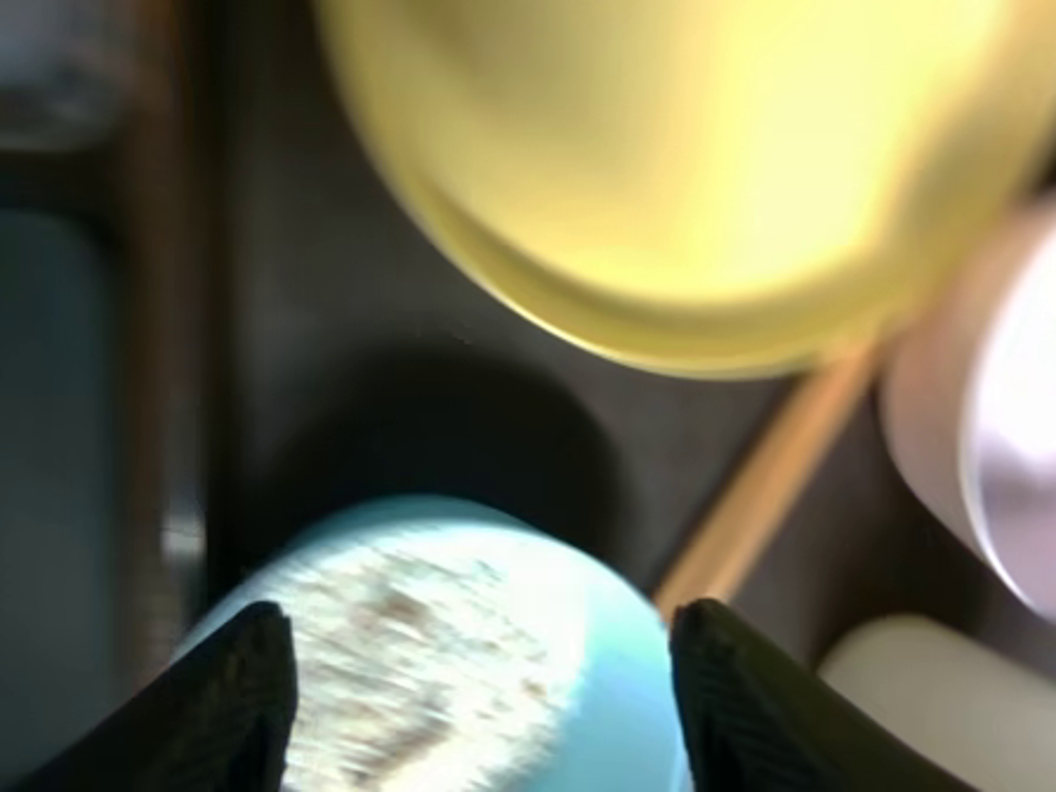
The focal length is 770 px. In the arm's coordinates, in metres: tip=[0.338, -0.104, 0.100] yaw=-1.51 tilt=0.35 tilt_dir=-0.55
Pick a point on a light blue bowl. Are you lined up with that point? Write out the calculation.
Light blue bowl: pixel (621, 753)
Going straight down, the gripper lands at: (390, 429)
Gap right in the image ≈ 0.053 m
Gap up in the image ≈ -0.078 m
Image right, in the arm's axes = (cos(yaw), sin(yaw)) = (cos(-1.51), sin(-1.51)) = (0.061, -0.998)
Image up, in the arm's axes = (-sin(yaw), cos(yaw)) = (0.998, 0.061)
Move = gap right × image right + gap up × image up = 0.053 × (0.061, -0.998) + (-0.078) × (0.998, 0.061) = (-0.075, -0.058) m
Goal = tip + move = (0.338, -0.104) + (-0.075, -0.058) = (0.263, -0.162) m
Length of the move = √((-0.075)² + (-0.058)²) = 0.095 m
Lined up (within 0.02 m)? 0.095 ≥ 0.02, so no
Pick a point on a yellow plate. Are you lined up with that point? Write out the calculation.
Yellow plate: pixel (703, 135)
Going straight down, the gripper lands at: (390, 429)
Gap right in the image ≈ 0.080 m
Gap up in the image ≈ 0.074 m
Image right, in the arm's axes = (cos(yaw), sin(yaw)) = (cos(-1.51), sin(-1.51)) = (0.061, -0.998)
Image up, in the arm's axes = (-sin(yaw), cos(yaw)) = (0.998, 0.061)
Move = gap right × image right + gap up × image up = 0.080 × (0.061, -0.998) + 0.074 × (0.998, 0.061) = (0.079, -0.075) m
Goal = tip + move = (0.338, -0.104) + (0.079, -0.075) = (0.417, -0.179) m
Length of the move = √(0.079² + (-0.075)²) = 0.109 m
Lined up (within 0.02 m)? 0.109 ≥ 0.02, so no
